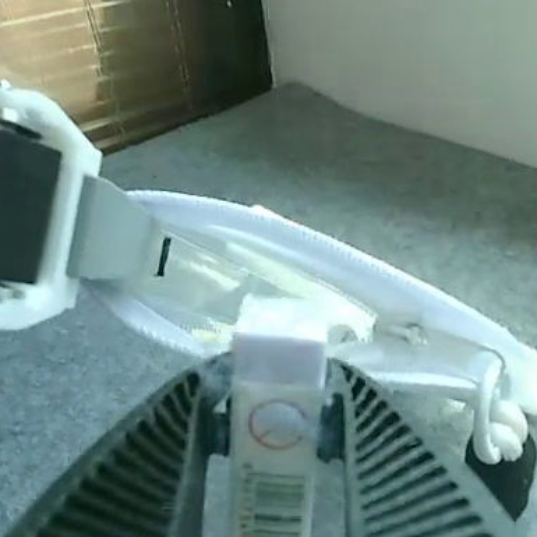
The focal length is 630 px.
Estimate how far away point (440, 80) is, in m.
0.564
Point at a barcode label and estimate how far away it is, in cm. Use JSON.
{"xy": [275, 530], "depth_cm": 12.4}
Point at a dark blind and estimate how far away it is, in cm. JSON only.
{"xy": [84, 17], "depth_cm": 63.4}
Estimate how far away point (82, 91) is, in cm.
65.8
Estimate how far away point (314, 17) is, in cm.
65.7
